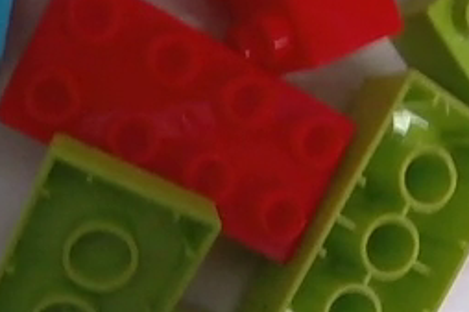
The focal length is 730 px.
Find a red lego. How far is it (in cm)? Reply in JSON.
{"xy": [115, 76], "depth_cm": 13.0}
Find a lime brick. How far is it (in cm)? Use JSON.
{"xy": [111, 242], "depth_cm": 12.9}
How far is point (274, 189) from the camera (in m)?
0.14
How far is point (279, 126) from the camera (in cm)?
13.9
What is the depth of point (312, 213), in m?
0.14
